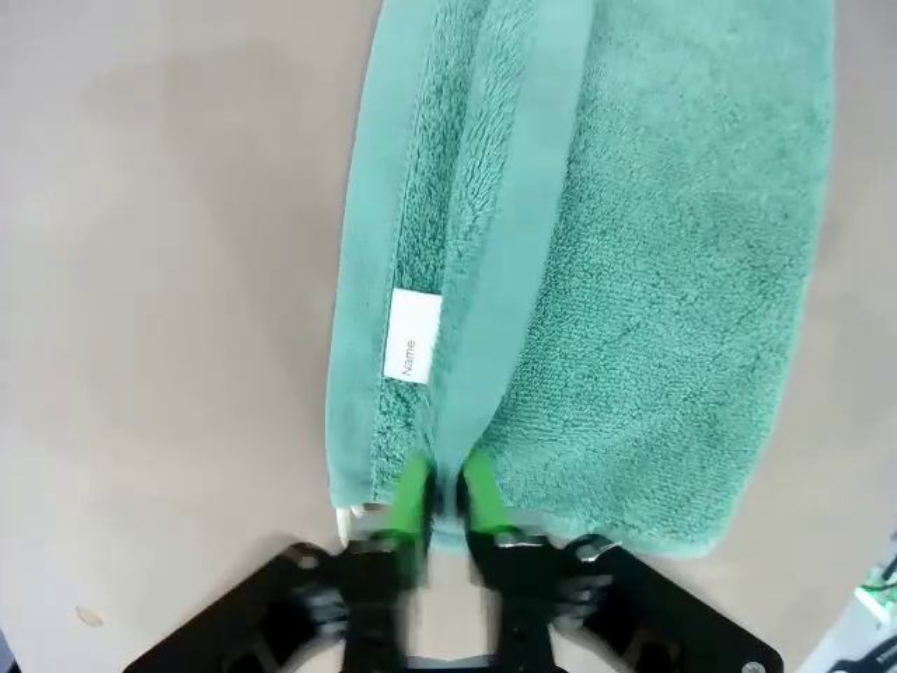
How long is the white tag? In cm, please.
3
What distance separates the white tag at 412,332 from the towel at 596,174? In cm, please.
8
hey which is further back, the towel or the white tag
white tag
